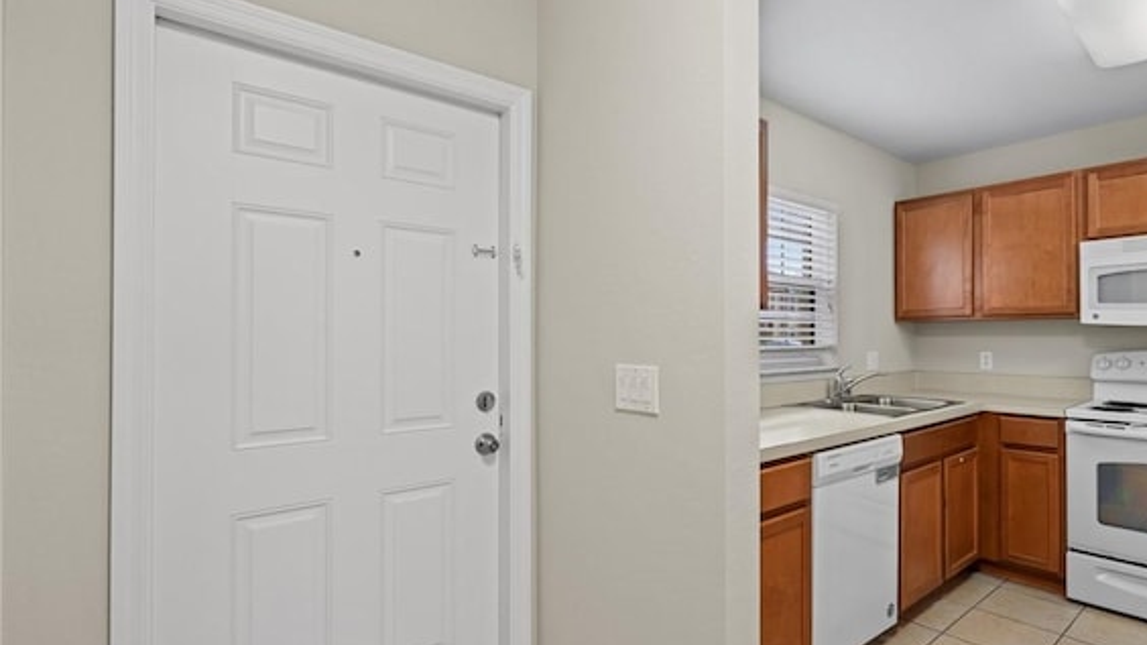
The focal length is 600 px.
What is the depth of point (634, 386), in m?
1.64
